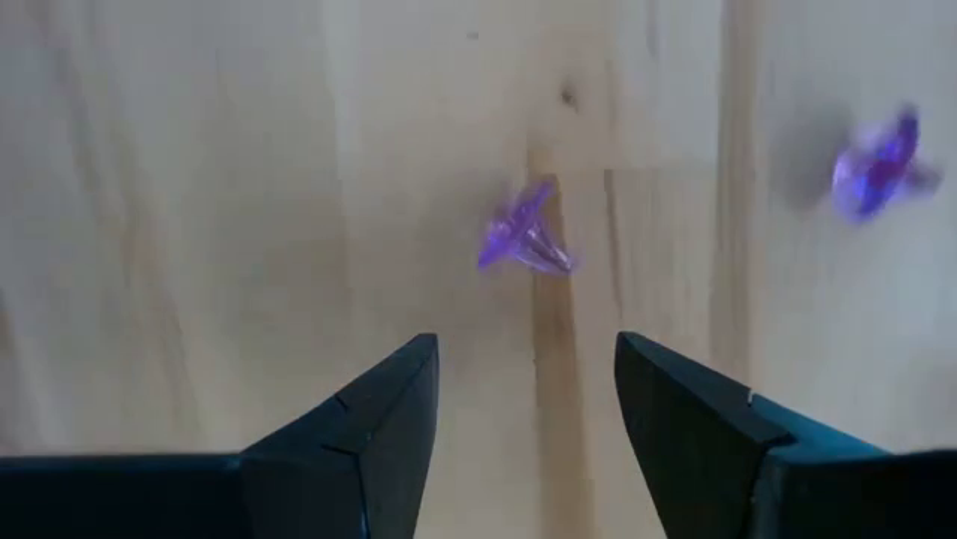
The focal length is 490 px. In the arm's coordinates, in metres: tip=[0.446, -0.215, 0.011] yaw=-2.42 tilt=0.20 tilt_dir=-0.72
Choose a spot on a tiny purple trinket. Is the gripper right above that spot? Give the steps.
Tiny purple trinket: at (516, 237)
Spot straight below the gripper: (531, 335)
Offset right in the image: about -0.004 m
Offset up in the image: about 0.025 m
Image right, in the arm's axes = (cos(yaw), sin(yaw)) = (cos(-2.42), sin(-2.42)) = (-0.751, -0.661)
Image up, in the arm's axes = (-sin(yaw), cos(yaw)) = (0.661, -0.751)
Move = offset right * image right + offset up * image up = -0.004 * (-0.751, -0.661) + 0.025 * (0.661, -0.751) = (0.020, -0.016) m
Goal = tip + move = (0.446, -0.215) + (0.020, -0.016) = (0.466, -0.231) m
Distance to move = sqrt(0.020^2 + (-0.016)^2) = 0.026 m
Lined up (within 0.02 m)? 0.026 >= 0.02, so no
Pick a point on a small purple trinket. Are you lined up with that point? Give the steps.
Small purple trinket: at (882, 174)
Spot straight below the gripper: (531, 335)
Offset right in the image: about 0.080 m
Offset up in the image: about 0.041 m
Image right, in the arm's axes = (cos(yaw), sin(yaw)) = (cos(-2.42), sin(-2.42)) = (-0.751, -0.661)
Image up, in the arm's axes = (-sin(yaw), cos(yaw)) = (0.661, -0.751)
Move = offset right * image right + offset up * image up = 0.080 * (-0.751, -0.661) + 0.041 * (0.661, -0.751) = (-0.033, -0.084) m
Goal = tip + move = (0.446, -0.215) + (-0.033, -0.084) = (0.413, -0.299) m
Distance to move = sqrt((-0.033)^2 + (-0.084)^2) = 0.090 m
Lined up (within 0.02 m)? 0.090 >= 0.02, so no
